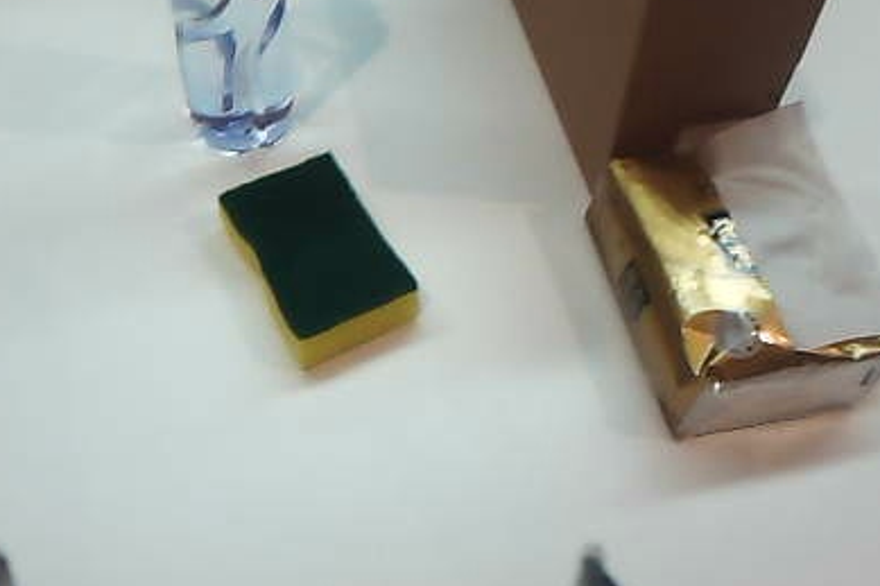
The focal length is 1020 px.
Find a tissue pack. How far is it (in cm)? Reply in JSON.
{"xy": [725, 363], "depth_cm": 47.0}
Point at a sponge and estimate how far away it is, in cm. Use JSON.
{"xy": [338, 283], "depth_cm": 52.3}
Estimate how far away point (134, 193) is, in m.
0.590
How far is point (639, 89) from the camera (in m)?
0.510
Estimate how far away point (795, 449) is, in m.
0.505
